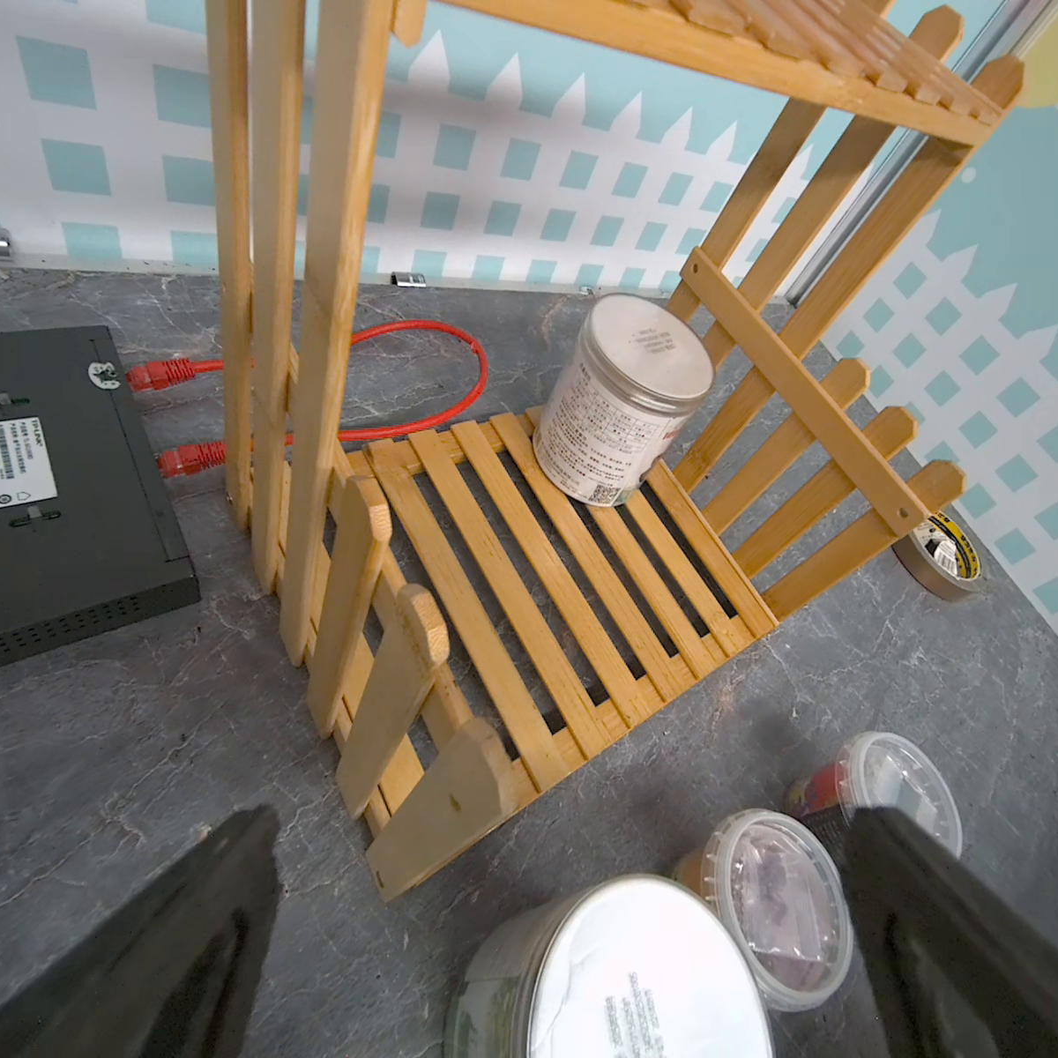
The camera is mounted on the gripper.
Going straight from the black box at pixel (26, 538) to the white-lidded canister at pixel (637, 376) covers 29.4 cm.
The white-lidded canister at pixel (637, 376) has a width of 7.8 cm.
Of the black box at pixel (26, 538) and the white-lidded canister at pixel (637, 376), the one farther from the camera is the white-lidded canister.
